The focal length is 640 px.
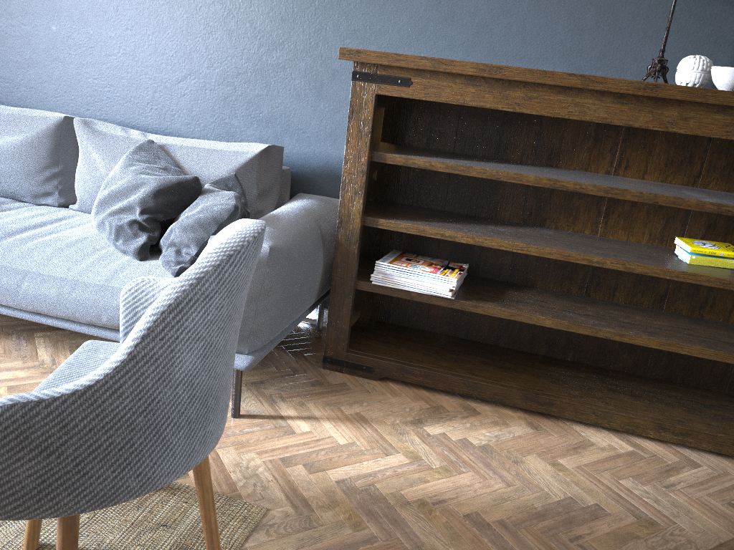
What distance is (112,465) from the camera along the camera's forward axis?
3.44ft

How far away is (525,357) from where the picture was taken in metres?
2.56

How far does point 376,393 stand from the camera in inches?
91.3

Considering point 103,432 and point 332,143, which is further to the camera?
point 332,143

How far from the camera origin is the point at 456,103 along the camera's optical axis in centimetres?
205

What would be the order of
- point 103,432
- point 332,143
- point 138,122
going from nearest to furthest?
point 103,432, point 332,143, point 138,122

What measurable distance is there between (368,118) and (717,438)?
159 cm

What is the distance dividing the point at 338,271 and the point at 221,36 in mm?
1143

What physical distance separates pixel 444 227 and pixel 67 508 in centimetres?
155

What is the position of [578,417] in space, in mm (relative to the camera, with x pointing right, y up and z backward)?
(746, -466, -2239)

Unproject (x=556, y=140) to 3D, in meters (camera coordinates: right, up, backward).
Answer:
(0.70, 0.54, -2.36)

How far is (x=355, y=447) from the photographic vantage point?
1.97 m

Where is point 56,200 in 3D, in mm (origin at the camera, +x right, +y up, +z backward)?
(-1305, 357, -2669)

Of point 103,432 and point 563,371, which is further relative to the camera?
point 563,371

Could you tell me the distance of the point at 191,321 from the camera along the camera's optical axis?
3.47ft

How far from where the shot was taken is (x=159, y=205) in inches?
83.8

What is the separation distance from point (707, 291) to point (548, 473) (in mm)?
990

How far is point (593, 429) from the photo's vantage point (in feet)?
7.39

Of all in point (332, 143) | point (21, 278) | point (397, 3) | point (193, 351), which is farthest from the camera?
point (332, 143)

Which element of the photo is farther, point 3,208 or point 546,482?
point 3,208

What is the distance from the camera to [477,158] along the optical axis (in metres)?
2.37

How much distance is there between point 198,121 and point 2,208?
866mm

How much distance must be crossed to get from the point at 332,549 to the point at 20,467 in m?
0.80
